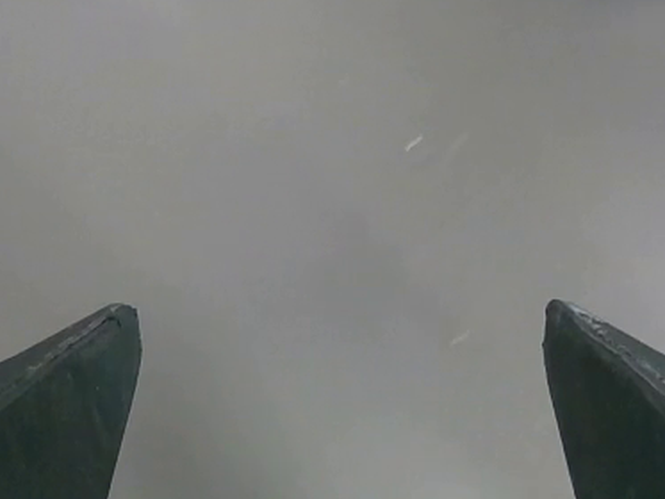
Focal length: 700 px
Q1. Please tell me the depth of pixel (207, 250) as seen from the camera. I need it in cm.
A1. 32.2 cm

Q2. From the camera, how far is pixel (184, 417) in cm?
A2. 31.2 cm

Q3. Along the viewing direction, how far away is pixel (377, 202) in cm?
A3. 32.4 cm

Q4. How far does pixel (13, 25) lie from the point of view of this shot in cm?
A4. 33.9 cm

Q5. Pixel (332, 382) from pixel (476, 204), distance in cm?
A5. 10.5 cm

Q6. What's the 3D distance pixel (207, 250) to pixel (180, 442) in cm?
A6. 8.7 cm

